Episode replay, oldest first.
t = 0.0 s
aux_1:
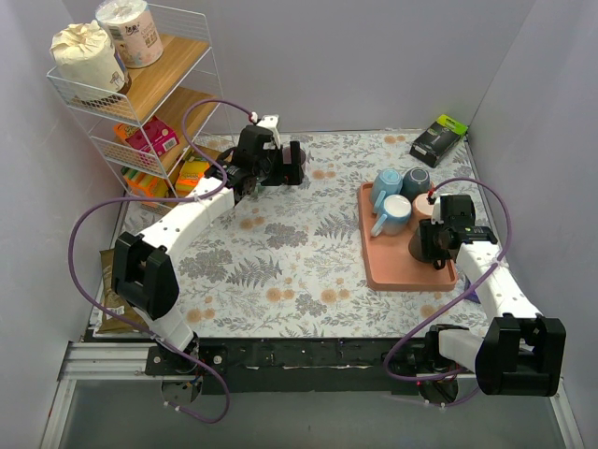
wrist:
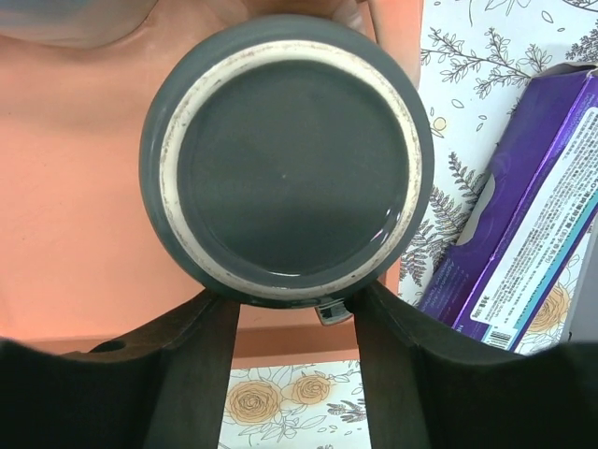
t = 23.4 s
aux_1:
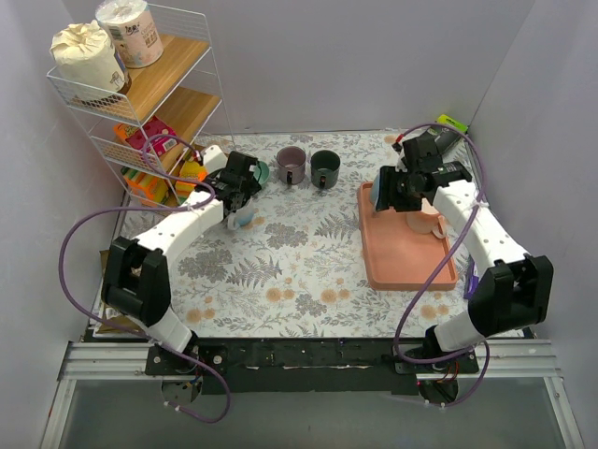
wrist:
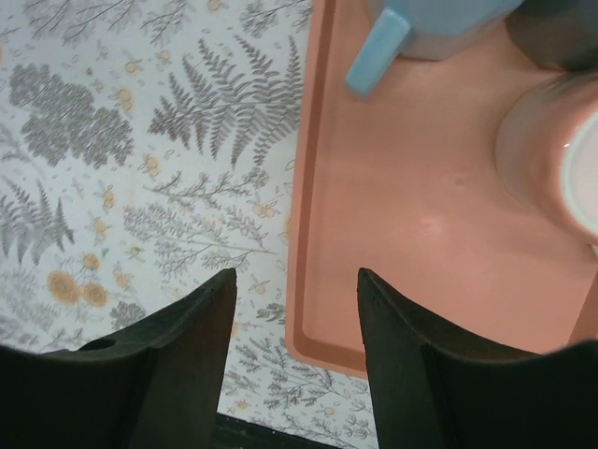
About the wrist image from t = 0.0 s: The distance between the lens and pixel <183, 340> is 78 mm.
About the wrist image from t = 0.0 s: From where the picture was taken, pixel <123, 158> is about 176 mm away.
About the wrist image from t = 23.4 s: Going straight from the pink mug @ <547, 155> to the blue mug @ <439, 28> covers 76 mm.
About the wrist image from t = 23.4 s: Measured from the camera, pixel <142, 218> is 347 mm away.
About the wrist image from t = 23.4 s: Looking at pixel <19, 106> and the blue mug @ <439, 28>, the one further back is pixel <19, 106>.
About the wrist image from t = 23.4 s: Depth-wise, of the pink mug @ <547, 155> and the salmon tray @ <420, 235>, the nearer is the pink mug.
